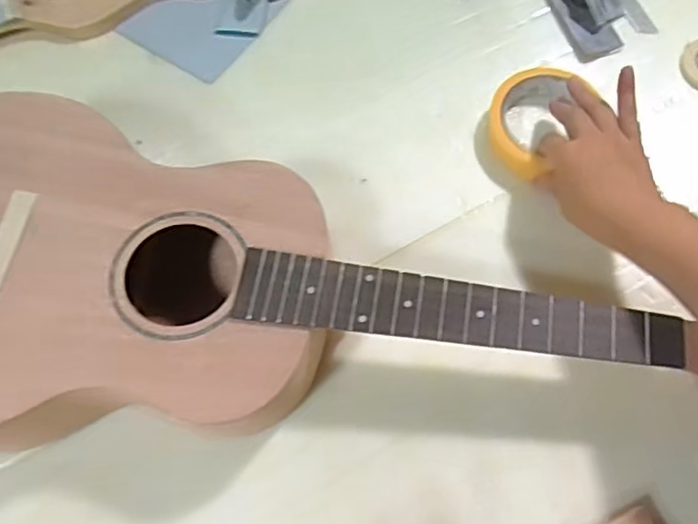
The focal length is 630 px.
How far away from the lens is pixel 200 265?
1.637ft

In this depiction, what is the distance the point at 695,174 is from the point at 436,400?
0.297 meters

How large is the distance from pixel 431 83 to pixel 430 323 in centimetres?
24.8

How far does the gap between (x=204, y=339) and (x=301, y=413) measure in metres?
0.094

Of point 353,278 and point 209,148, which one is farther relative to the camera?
point 209,148

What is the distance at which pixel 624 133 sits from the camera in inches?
17.20

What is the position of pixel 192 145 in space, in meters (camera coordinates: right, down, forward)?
(-0.125, -0.096, 0.538)

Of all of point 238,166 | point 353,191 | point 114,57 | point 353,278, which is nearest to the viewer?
point 353,278

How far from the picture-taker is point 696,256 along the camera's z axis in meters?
0.346

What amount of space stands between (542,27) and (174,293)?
38.8 cm

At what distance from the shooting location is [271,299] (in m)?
0.409

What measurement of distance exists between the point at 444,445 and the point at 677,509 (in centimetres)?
16.4

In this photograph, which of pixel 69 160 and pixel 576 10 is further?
pixel 576 10

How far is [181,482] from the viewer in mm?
450

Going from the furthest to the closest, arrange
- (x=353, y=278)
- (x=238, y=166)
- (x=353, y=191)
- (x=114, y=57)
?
(x=114, y=57), (x=353, y=191), (x=238, y=166), (x=353, y=278)

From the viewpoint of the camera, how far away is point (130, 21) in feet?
1.939

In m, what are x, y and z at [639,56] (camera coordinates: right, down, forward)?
(0.261, -0.186, 0.534)

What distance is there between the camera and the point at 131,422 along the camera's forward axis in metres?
0.460

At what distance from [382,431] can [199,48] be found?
36.6 centimetres

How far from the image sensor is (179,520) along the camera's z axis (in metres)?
0.445

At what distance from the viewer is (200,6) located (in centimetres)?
58.8

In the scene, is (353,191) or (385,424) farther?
(353,191)

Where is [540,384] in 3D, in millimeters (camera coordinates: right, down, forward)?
(136, 87, 437)
